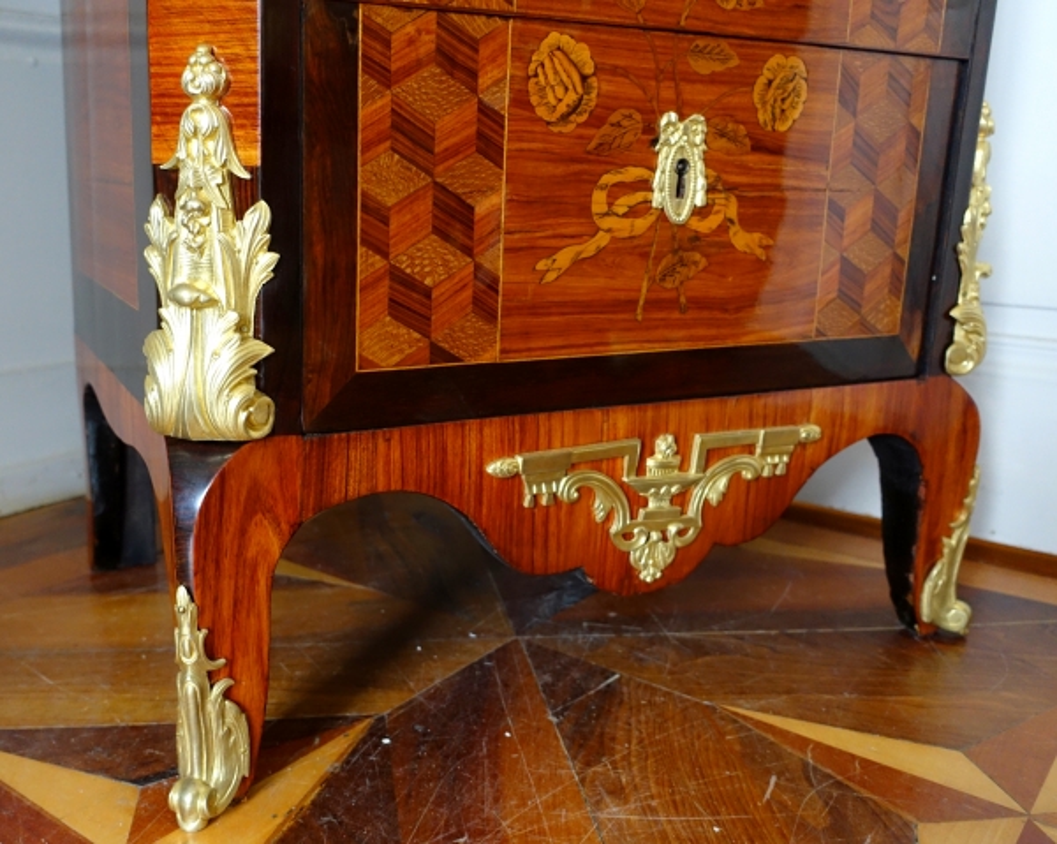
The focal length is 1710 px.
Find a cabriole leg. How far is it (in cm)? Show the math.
Location: (226, 610)
Edges: (205, 825), (240, 448)
Size in pixels = sqrt((240 - 205)**2 + (825 - 448)**2) = 379 px
Physical size ~ 20.3 cm
Distance = focal length * physical size / size in pixels = 1710 * 20.3 / 379 = 91.6 cm
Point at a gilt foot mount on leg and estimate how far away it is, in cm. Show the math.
Location: (205, 728)
Edges: (185, 589), (208, 821)
Size in pixels = sqrt((208 - 185)**2 + (821 - 589)**2) = 233 px
Physical size ~ 12.6 cm
Distance = focal length * physical size / size in pixels = 1710 * 12.6 / 233 = 92.5 cm
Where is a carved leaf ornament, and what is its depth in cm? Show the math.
Location: (206, 281)
Edges: (206, 44), (206, 439)
Size in pixels = 439 - 44 = 395 px
Physical size ~ 20.3 cm
Distance = focal length * physical size / size in pixels = 1710 * 20.3 / 395 = 87.9 cm
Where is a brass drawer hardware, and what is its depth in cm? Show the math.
Location: (680, 166)
Edges: (677, 115), (679, 224)
Size in pixels = sqrt((679 - 677)**2 + (224 - 115)**2) = 109 px
Physical size ~ 6.4 cm
Distance = focal length * physical size / size in pixels = 1710 * 6.4 / 109 = 100.4 cm
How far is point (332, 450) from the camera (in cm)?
92.8
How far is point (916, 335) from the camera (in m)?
1.14
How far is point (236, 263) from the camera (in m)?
0.87
